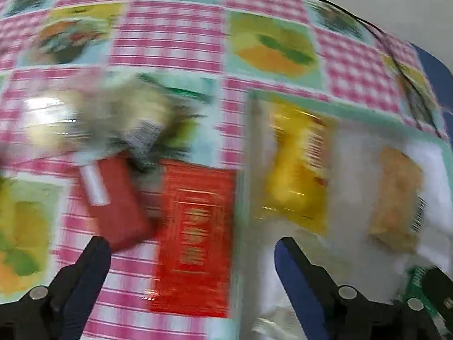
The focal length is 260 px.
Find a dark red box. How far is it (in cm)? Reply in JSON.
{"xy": [116, 203], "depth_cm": 17.6}
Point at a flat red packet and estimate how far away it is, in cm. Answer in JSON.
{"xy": [192, 237], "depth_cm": 18.3}
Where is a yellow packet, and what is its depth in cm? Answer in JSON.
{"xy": [298, 173], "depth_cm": 16.8}
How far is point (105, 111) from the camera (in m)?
0.19
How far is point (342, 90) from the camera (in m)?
0.26
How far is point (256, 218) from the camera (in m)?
0.20
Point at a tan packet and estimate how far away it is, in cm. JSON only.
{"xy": [398, 203], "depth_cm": 17.6}
